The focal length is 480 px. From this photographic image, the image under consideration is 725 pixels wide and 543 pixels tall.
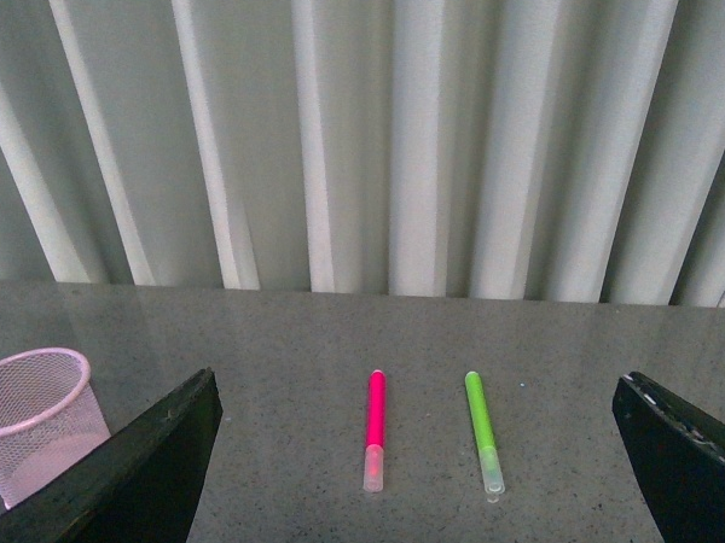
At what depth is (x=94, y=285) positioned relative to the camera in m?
0.68

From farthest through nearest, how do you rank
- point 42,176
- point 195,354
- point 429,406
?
point 42,176 > point 195,354 > point 429,406

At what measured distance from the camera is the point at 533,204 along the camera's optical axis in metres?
0.56

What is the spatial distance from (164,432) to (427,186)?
516 mm

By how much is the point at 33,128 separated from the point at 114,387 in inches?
12.73

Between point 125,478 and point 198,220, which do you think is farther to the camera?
point 198,220

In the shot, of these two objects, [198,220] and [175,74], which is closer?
[175,74]

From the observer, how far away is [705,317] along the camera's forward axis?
1.939 feet

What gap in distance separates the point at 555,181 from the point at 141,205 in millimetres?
516

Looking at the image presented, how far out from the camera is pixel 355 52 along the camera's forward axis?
52.4 centimetres

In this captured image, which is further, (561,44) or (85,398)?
(561,44)

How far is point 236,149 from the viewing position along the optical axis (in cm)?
57.0

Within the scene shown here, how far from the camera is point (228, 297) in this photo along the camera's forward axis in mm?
648

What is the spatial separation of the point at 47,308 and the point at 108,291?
2.90 inches

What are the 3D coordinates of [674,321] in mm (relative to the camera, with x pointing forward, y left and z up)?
(588, -389, -62)

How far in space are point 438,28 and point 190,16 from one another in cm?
24.5

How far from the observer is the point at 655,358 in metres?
0.52

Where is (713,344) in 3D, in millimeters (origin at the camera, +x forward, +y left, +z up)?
(544, -406, -85)

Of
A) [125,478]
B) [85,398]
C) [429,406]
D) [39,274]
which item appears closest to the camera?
[125,478]

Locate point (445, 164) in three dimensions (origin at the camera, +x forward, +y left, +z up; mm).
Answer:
(553, -95, 123)

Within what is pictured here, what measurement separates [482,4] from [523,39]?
5.9cm

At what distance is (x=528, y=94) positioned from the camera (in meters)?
0.50

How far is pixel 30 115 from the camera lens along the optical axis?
560mm
